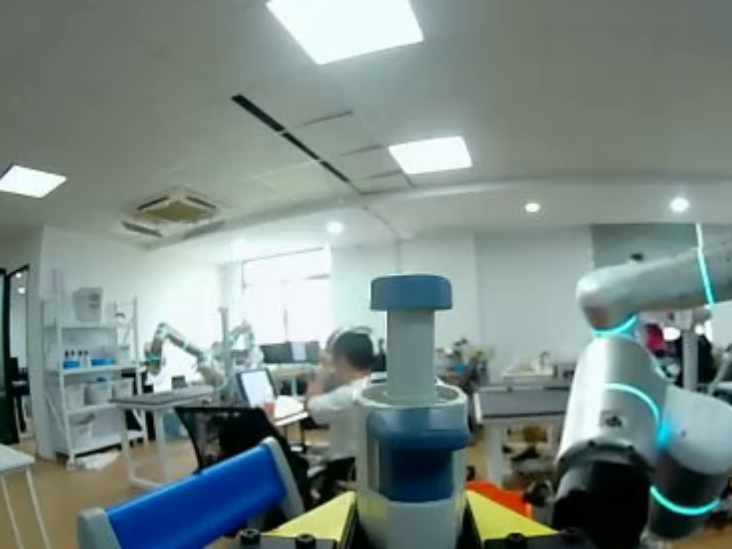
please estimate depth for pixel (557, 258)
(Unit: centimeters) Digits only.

514.7

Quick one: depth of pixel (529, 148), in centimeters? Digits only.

328.0

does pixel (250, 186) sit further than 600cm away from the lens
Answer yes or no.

no

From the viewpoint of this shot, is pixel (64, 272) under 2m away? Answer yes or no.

no

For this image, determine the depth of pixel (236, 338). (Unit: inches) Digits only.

140.8

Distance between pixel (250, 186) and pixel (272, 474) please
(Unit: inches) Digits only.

147.7

